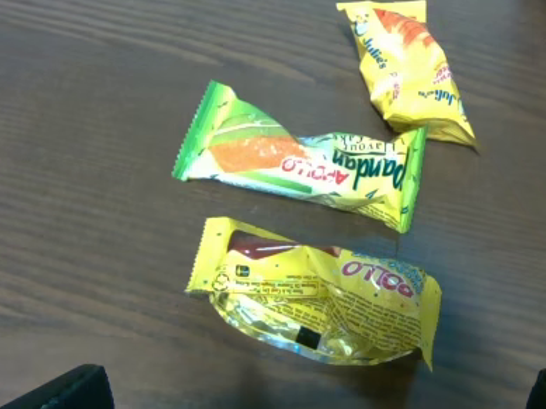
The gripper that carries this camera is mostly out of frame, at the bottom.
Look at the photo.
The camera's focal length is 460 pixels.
depth at the green-and-orange packet @ (348,172) (cm): 22.3
fingertip plane to the crinkled yellow snack packet @ (338,305) (cm): 8.1
the crinkled yellow snack packet @ (338,305) sideways distance from gripper (cm; count left as positive): -1.0
L/R offset from the gripper to the green-and-orange packet @ (348,172) (cm; use signs: + is left): -1.6
